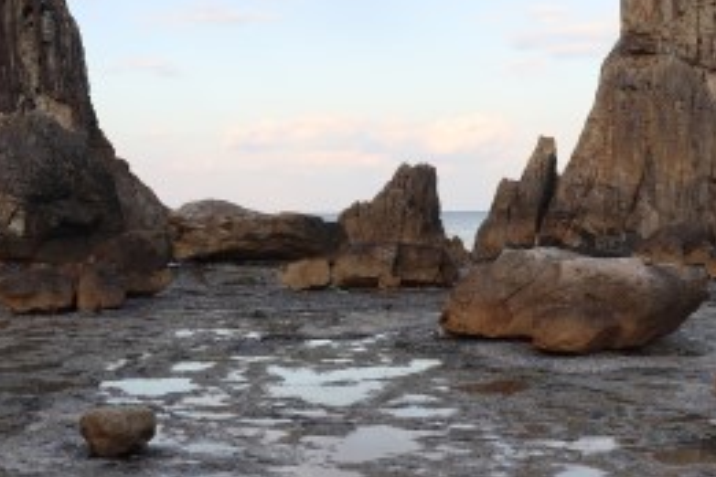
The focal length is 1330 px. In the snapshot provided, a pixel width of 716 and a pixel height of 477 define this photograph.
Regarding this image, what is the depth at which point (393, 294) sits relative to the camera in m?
23.1

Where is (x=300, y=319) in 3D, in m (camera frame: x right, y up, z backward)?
(-0.80, -1.12, -18.39)

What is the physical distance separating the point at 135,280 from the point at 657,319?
10.6m

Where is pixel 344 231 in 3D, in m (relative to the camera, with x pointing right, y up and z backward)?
(-0.37, 0.18, -34.54)

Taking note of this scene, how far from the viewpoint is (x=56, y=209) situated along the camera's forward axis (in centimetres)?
2962

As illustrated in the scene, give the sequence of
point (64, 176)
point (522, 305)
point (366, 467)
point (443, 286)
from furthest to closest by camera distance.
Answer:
point (64, 176) → point (443, 286) → point (522, 305) → point (366, 467)

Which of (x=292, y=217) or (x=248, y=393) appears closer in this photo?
(x=248, y=393)

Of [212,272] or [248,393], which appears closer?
[248,393]

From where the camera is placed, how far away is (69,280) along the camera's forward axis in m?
20.0

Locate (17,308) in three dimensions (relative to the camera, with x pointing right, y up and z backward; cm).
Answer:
(-498, -103, -1907)

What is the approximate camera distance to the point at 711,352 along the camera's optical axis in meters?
13.9

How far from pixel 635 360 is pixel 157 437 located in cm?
580

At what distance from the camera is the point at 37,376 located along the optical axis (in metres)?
12.0

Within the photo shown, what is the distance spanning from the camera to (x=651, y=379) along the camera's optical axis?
11905 mm

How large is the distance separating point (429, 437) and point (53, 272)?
11995 millimetres

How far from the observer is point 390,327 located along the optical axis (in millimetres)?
17063

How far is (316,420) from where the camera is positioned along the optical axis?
978cm

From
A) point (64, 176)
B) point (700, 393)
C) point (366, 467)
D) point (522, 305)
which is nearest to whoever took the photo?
point (366, 467)

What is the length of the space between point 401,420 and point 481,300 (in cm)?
521

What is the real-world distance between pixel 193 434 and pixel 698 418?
366 cm

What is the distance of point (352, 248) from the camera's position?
2623cm

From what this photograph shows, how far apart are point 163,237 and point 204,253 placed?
1.23 metres

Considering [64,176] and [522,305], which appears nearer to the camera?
[522,305]
